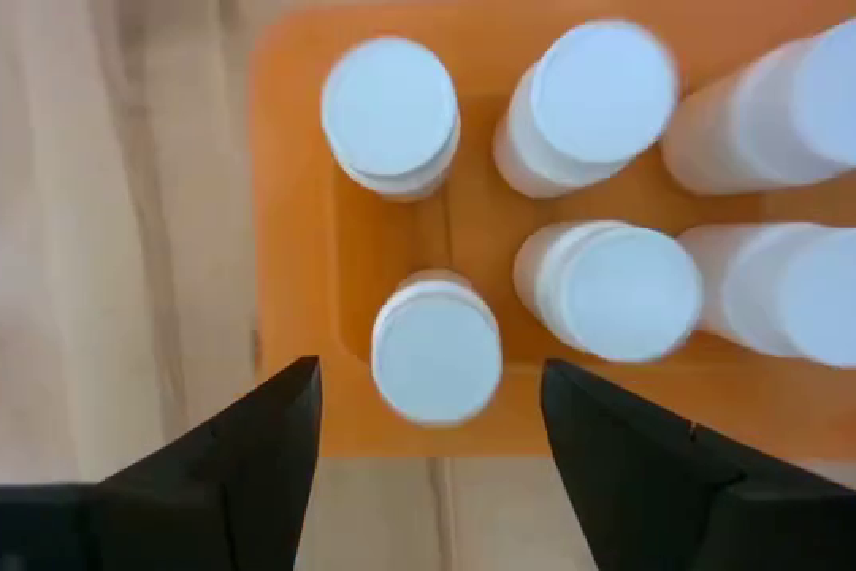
Query: Along the approach vector, what's the offset from the TCP to the orange basket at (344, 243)?
Result: 10.8 centimeters
Query: I need to line up with the orange basket. How far sideways?
Result: left by 2.8 centimeters
